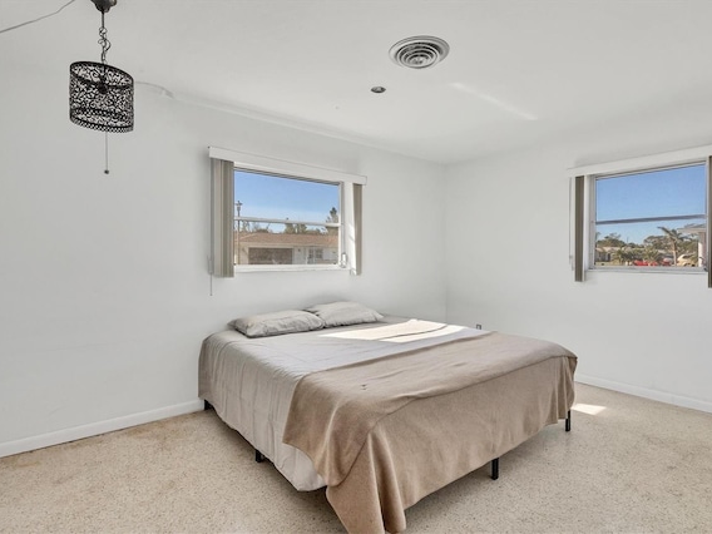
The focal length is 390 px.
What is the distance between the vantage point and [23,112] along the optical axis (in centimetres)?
247

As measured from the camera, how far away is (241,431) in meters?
2.48

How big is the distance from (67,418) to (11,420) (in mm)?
279

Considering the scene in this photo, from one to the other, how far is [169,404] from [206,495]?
3.94ft

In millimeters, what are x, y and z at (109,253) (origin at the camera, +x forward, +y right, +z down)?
(2736, -1723, -92)

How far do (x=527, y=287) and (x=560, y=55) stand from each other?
2482 millimetres

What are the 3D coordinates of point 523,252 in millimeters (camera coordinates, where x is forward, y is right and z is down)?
(4256, 1828, -158)

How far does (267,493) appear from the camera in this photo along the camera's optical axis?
2.04m

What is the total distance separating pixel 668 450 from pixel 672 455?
7 cm

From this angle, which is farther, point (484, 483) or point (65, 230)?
point (65, 230)

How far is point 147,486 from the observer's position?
6.85 feet

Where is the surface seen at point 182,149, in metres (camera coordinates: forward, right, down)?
(3.06, -1.36, -0.92)

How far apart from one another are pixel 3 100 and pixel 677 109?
486cm

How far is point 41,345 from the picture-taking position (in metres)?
2.52

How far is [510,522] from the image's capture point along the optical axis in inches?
71.2

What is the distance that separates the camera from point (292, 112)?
3.30 metres

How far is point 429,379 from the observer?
6.56 ft

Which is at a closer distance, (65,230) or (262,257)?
(65,230)

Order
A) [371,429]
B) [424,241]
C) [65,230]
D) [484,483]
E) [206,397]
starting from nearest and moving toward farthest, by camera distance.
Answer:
[371,429]
[484,483]
[65,230]
[206,397]
[424,241]

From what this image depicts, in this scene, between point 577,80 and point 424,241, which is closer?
point 577,80

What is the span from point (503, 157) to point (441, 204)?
37.0 inches

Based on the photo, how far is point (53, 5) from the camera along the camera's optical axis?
1923 mm

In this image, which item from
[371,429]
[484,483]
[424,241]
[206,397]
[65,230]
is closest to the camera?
[371,429]
